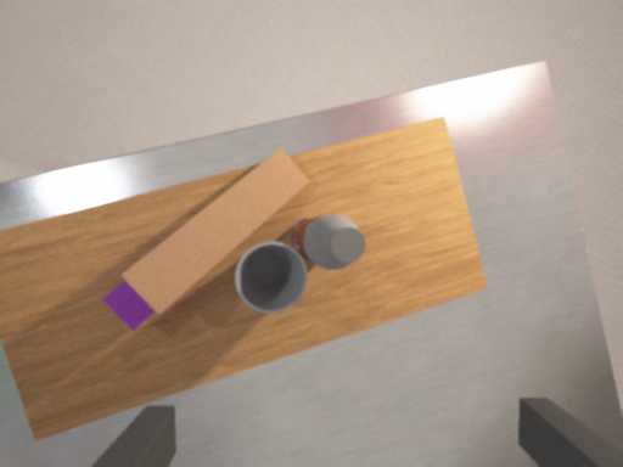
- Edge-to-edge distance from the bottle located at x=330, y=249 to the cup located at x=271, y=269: 6 mm
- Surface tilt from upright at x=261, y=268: 90 deg
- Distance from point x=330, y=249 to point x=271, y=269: 170 mm
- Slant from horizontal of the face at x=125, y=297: 0 deg
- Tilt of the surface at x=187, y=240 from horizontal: 18 deg
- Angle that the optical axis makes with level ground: 80 deg
